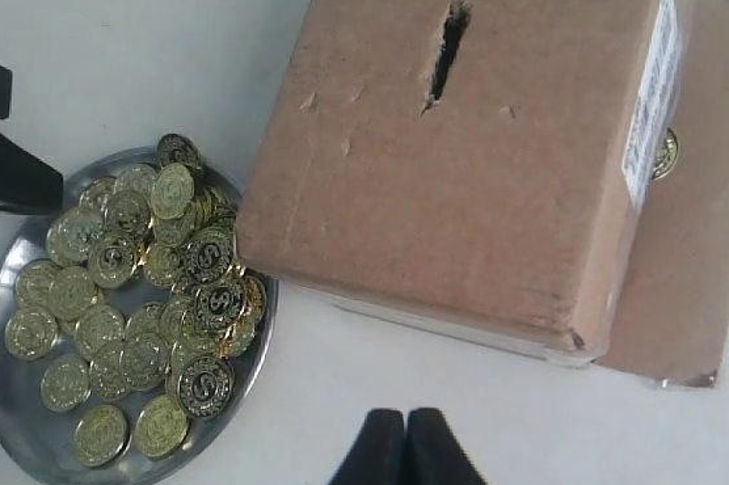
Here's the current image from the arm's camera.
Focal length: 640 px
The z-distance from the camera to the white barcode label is 241 mm.
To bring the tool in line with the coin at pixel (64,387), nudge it left.
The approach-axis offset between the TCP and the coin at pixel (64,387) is 229 mm.
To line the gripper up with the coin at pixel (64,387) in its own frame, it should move 191 mm to the left and 114 mm down.
